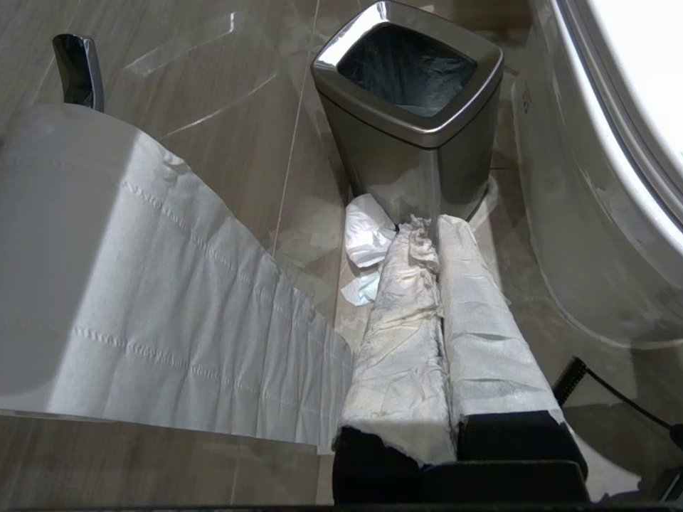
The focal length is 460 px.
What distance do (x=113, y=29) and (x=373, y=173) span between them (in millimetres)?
470

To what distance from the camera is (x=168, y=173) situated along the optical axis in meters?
0.188

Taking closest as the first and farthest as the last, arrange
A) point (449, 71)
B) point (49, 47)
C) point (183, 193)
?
1. point (183, 193)
2. point (49, 47)
3. point (449, 71)

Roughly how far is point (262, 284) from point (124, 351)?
11.5 cm

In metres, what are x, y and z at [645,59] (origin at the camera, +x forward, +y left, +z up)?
(0.329, -0.232, 0.150)

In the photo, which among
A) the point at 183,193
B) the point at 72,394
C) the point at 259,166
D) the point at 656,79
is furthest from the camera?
the point at 259,166

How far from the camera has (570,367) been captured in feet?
2.199

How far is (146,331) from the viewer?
0.176 metres

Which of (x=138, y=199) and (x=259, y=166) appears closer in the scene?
(x=138, y=199)

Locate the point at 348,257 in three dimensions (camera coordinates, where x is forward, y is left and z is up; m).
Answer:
(0.837, -0.015, -0.004)

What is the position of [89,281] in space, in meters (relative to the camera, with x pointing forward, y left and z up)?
(0.156, 0.081, -0.009)

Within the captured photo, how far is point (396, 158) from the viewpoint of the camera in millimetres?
628

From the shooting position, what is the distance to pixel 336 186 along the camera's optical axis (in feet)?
2.723

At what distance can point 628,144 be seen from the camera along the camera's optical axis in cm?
33.6

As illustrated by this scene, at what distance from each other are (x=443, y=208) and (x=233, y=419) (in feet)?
1.786

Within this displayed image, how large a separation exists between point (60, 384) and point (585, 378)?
0.696 metres

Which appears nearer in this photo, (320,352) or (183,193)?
(183,193)

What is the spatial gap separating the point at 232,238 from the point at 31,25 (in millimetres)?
142

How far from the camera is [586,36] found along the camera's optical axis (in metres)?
0.378

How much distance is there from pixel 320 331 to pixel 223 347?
6.50 inches

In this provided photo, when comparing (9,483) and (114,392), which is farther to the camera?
(9,483)

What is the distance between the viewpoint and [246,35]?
47.9cm

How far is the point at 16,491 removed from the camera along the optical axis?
0.234 metres
